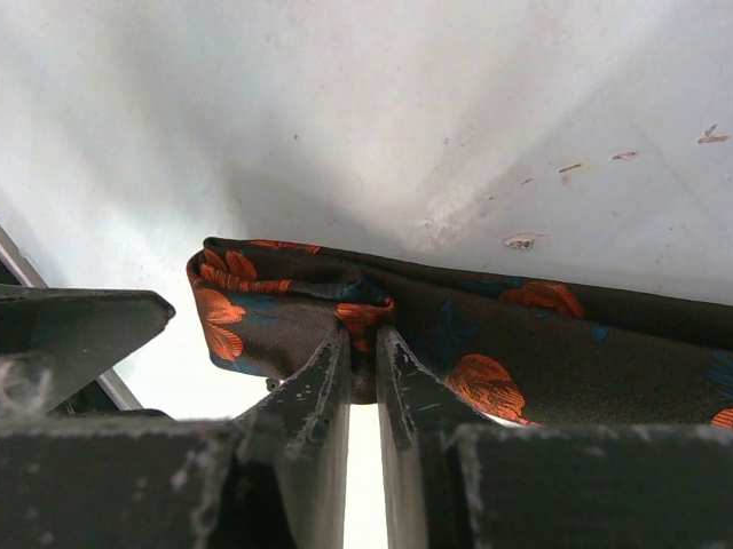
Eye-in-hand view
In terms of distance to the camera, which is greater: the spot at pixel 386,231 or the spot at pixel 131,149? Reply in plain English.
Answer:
The spot at pixel 131,149 lies farther out.
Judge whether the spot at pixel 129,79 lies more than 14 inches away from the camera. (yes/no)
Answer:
No.
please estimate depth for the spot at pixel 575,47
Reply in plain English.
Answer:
Looks like 4.0 inches.
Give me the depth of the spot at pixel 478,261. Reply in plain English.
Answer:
Somewhere near 5.3 inches.
